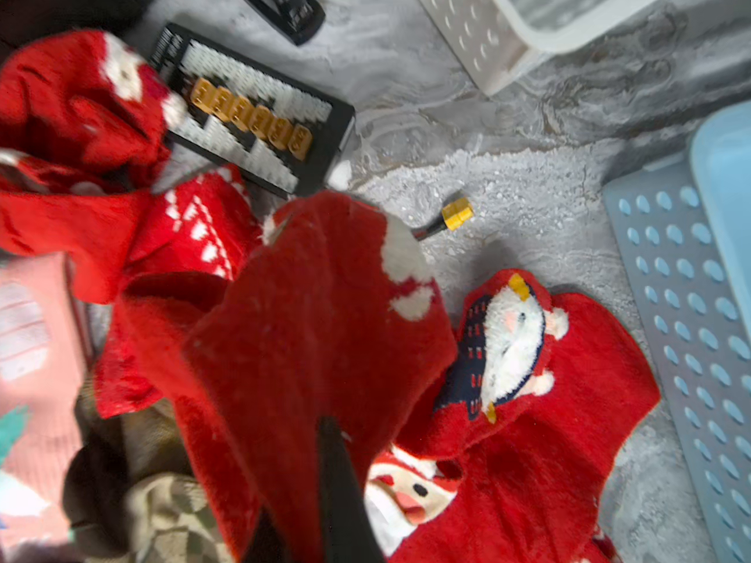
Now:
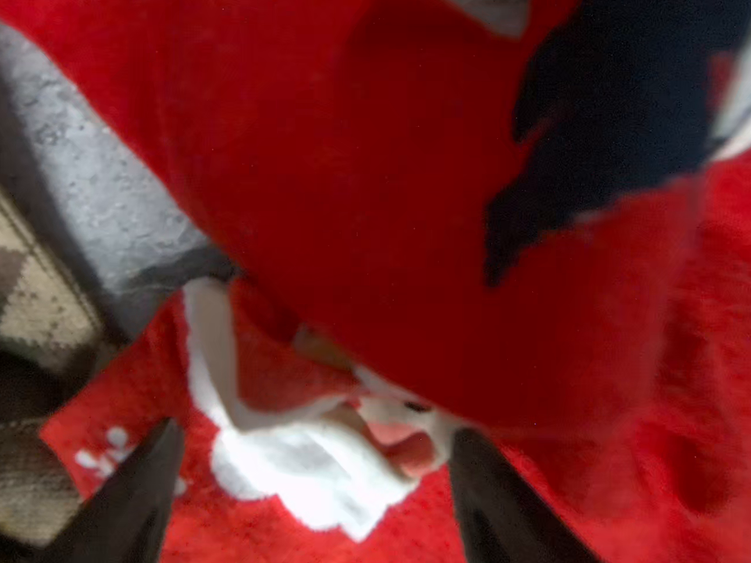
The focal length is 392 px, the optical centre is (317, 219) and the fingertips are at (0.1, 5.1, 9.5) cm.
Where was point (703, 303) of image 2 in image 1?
[534, 456]
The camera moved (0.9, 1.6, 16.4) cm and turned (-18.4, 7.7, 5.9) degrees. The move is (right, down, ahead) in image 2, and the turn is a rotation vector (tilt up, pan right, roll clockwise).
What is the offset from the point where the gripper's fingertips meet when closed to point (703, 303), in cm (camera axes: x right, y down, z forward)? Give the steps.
In image 1: (534, 456)
Lens distortion: small
Without the rotation = (534, 456) rotated by (18.4, -7.7, -5.9) degrees = (463, 283)
Disparity in x = 463 - 703 = -240 px
Pixels from centre = 463 - 317 = 146 px
Depth = (focal length * move right - pixels from centre * move ahead) / disparity = (392 * 0.9 - 146 * 16.4) / (-240) = (352.8 - 2394.4) / (-240) = -2041.6 / (-240) = 8.5 cm
Right of the camera = (x - centre x) * depth / focal length = (703 - 317) * 8.5 / 392 = 8.4 cm
Down from the camera = (y - centre y) * depth / focal length = (303 - 219) * 8.5 / 392 = 1.8 cm
Offset = (right, down, depth) - fingertips = (8.4, 1.8, 8.5) - (0.1, 5.1, 9.5) = (8.3, -3.3, -1.0) cm
Would closing now pinch that exact spot? no
